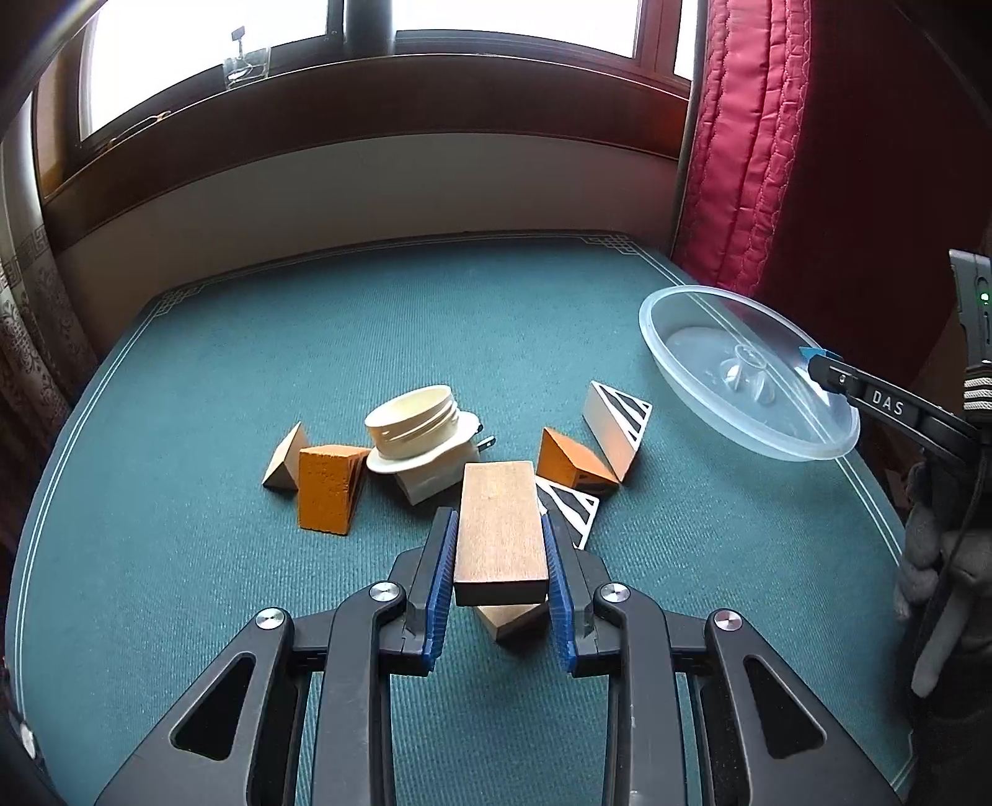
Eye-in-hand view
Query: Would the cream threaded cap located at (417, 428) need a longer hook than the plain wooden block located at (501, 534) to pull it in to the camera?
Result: Yes
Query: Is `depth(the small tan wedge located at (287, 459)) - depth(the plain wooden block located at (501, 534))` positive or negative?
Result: Positive
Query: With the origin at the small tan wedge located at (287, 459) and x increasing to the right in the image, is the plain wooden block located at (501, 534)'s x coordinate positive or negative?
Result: Positive
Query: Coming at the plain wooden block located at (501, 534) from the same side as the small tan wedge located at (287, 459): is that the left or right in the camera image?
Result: Left
